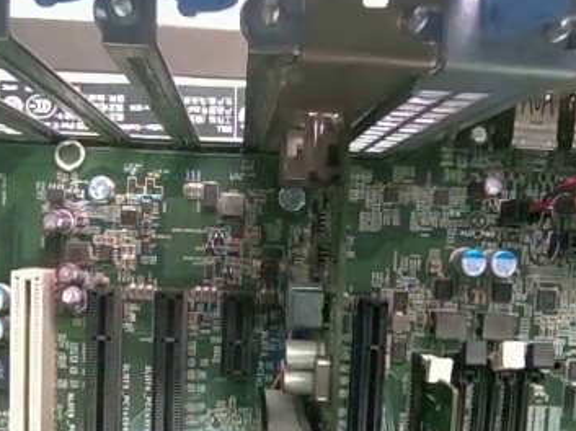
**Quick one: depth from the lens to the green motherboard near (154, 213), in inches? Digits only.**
7.8

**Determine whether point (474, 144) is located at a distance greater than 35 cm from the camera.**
No.

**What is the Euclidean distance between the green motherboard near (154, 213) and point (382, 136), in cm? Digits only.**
7.6

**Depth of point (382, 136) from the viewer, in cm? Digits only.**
16.2

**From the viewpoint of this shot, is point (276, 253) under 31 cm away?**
Yes.

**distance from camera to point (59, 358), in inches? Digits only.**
7.6

